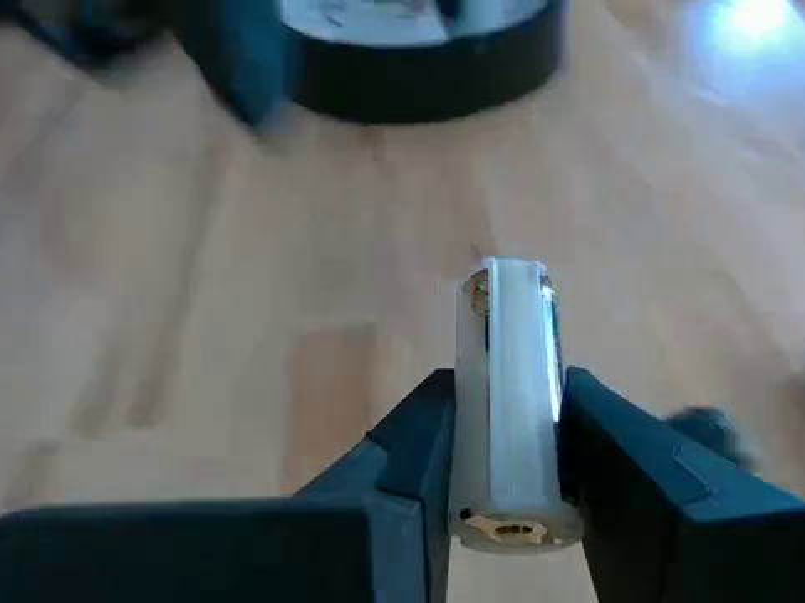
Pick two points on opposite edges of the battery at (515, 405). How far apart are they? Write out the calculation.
Physical size ≈ 5.2 cm
Opposite edges: (515, 258), (515, 553)
Size in pixels = 553 - 258 = 295 px
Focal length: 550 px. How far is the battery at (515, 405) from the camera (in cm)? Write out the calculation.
Distance = focal length · physical size / size in pixels = 550 · 5.2 / 295 = 9.7 cm
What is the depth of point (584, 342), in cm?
20.6
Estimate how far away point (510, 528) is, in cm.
8.2
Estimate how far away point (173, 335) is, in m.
0.210
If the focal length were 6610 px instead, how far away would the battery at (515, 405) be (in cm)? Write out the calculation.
Distance = focal length · physical size / size in pixels = 6610 · 5.2 / 295 = 116.5 cm
